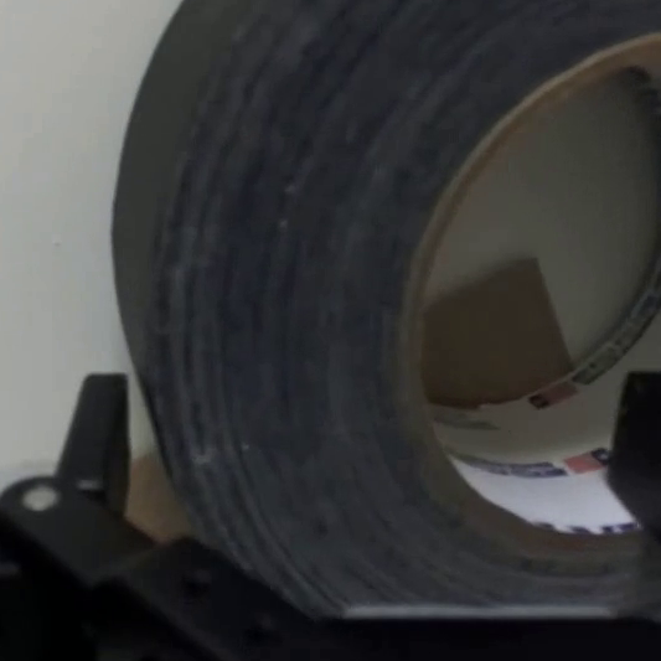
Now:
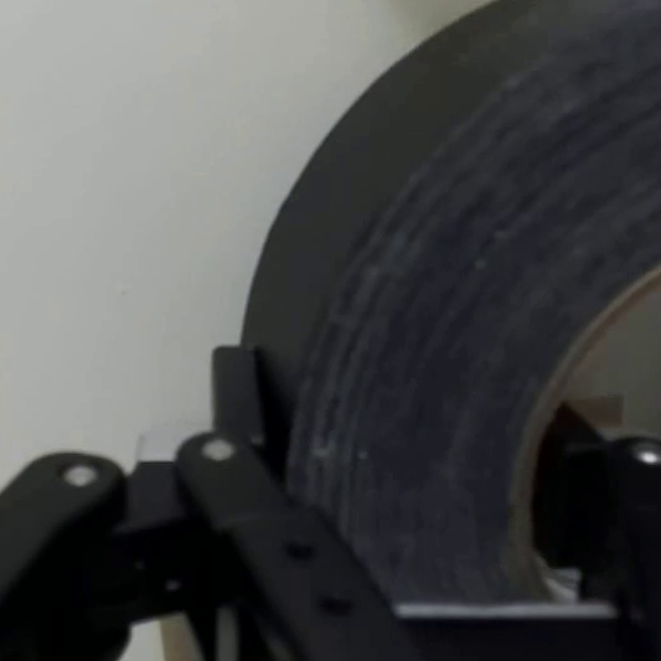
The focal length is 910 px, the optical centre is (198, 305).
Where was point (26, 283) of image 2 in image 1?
out of view
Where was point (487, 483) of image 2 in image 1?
moved
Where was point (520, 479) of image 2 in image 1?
moved
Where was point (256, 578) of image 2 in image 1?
on the gripper
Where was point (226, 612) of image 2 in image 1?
on the gripper
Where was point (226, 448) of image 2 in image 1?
on the gripper
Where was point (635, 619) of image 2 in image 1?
on the gripper
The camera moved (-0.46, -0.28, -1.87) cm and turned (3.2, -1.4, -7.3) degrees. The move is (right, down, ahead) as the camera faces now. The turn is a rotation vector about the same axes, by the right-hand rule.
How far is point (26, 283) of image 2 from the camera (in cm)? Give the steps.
In image 1: out of view, so can't triangulate
Depth ≈ 19.6 cm
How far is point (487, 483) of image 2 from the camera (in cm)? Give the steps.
In image 1: it moved, so can't triangulate
Depth ≈ 12.9 cm
